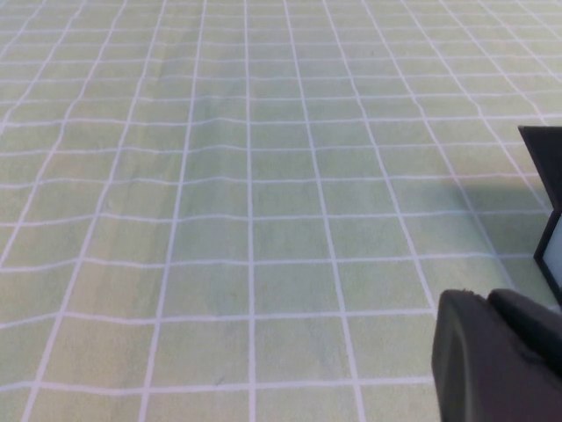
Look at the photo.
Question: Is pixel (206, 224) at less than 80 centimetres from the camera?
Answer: yes

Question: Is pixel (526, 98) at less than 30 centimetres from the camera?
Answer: no

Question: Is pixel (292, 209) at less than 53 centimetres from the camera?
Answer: yes

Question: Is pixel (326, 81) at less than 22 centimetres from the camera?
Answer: no

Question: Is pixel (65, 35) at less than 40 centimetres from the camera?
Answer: no

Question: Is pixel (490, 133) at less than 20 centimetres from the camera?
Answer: no

